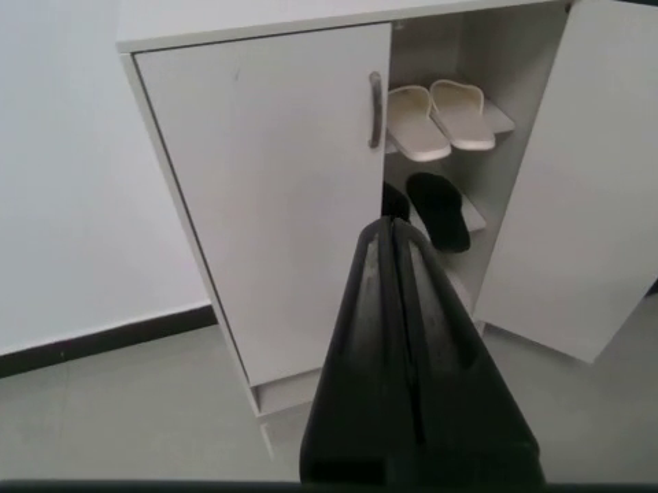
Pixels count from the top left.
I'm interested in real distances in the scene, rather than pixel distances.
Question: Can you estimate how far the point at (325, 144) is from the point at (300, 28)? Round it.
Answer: It comes to 12 centimetres.

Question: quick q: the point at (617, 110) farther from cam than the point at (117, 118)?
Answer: No

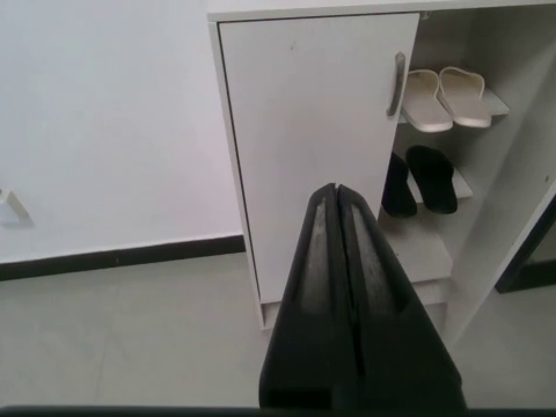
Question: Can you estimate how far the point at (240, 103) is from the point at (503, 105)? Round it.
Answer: It comes to 46 centimetres.

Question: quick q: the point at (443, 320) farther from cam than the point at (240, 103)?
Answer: Yes

